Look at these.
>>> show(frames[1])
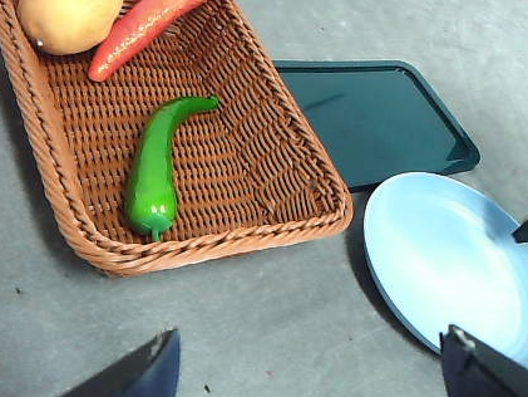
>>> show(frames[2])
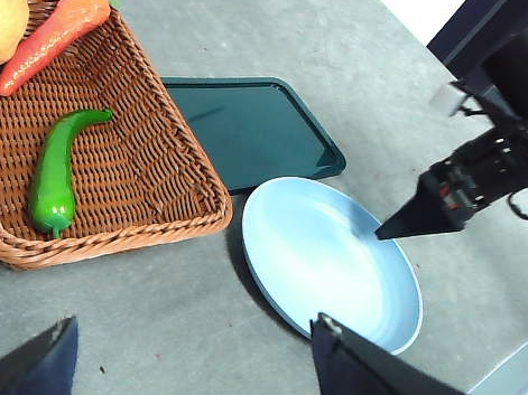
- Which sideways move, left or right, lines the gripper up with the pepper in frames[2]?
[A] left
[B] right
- A
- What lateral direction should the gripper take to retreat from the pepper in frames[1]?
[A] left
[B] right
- B
